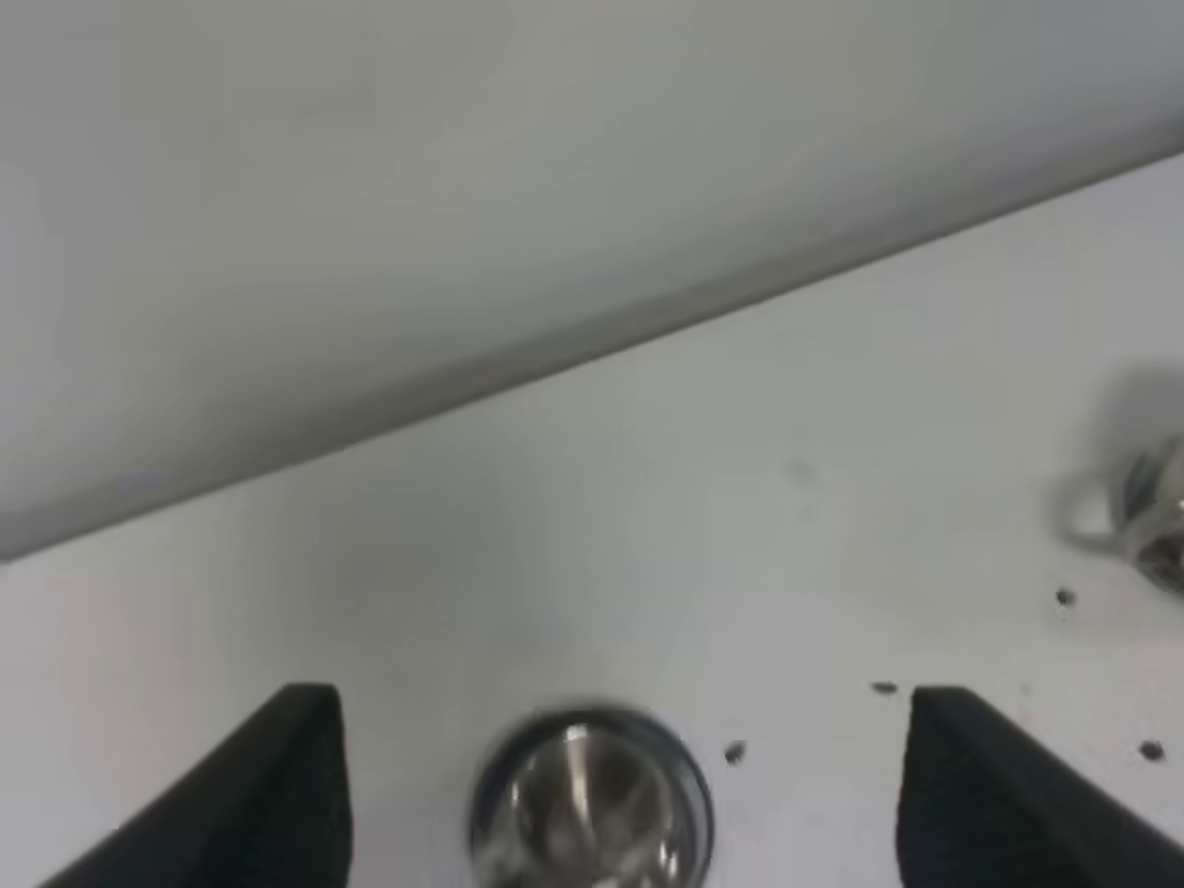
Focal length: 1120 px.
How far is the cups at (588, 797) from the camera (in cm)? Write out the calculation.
True size: about 9.1 cm
Edge pixels: (474, 797), (709, 797)
Size in pixels = 709 - 474 = 235 px
Depth = focal length * true size / size in pixels = 1120 * 9.1 / 235 = 43.4 cm
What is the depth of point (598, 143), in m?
0.509
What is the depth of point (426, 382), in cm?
61.3
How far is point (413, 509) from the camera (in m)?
0.503
